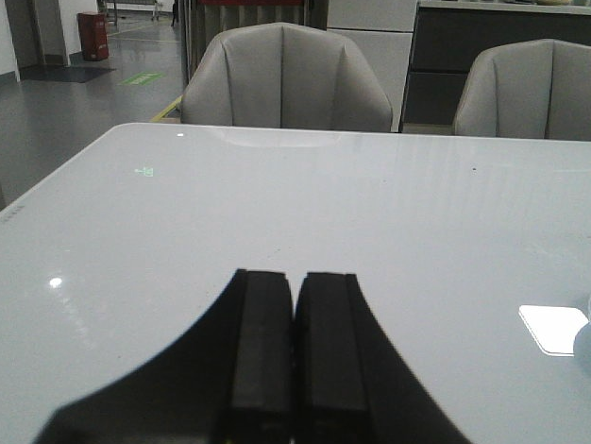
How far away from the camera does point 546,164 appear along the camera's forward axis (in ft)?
2.541

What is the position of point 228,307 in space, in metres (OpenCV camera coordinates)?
(-0.014, 0.018, 0.097)

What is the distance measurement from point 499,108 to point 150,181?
2.655ft

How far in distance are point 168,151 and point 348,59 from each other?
582mm

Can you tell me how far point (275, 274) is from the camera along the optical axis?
4.39 inches

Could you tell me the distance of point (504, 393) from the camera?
33.2 cm

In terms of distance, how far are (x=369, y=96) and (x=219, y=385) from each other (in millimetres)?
1084

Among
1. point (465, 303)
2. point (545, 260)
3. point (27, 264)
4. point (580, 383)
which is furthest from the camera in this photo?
point (545, 260)

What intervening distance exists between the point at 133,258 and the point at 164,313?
9.9cm

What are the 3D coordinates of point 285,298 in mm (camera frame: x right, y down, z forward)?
(-2, 17, 102)

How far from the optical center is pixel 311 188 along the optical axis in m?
0.645

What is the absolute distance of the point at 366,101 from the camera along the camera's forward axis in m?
1.092

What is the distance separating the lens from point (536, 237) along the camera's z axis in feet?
1.773

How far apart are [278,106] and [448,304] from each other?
868 millimetres

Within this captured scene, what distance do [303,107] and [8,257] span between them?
840 millimetres

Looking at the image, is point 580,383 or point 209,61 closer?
point 580,383

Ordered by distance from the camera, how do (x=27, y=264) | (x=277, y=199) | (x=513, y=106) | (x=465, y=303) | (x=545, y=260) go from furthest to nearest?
(x=513, y=106)
(x=277, y=199)
(x=545, y=260)
(x=27, y=264)
(x=465, y=303)

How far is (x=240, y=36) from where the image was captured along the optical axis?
1.127 metres

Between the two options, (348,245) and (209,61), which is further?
(209,61)

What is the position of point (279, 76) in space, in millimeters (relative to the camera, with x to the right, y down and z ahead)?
(-40, -373, 1172)

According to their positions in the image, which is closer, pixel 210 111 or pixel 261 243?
pixel 261 243

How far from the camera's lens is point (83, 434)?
2.43 inches

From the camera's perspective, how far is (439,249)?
1.660ft
